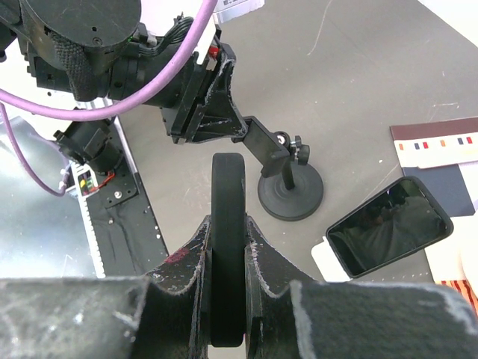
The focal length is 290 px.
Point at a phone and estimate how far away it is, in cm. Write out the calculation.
Location: (402, 221)
Opposite edges: (371, 199), (404, 257)
Apparent span = sqrt((404 - 371)^2 + (257 - 199)^2) = 67 px
Actual span: about 7.3 cm
Distance from the camera = focal length * actual span / apparent span = 290 * 7.3 / 67 = 31.6 cm
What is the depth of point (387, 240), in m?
0.34
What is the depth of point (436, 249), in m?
0.43
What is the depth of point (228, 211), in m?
0.10
